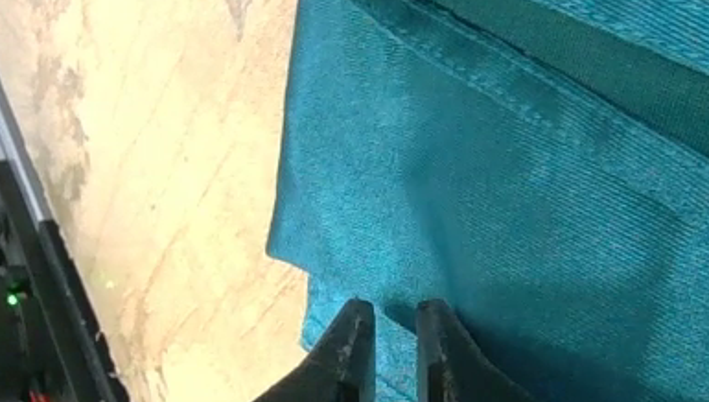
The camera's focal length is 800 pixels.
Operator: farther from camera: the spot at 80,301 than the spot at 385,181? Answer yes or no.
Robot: Yes
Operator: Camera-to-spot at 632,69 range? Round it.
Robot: 11 centimeters
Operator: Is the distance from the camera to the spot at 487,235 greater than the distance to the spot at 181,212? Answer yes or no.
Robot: No
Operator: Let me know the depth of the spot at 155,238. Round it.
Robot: 28 centimeters
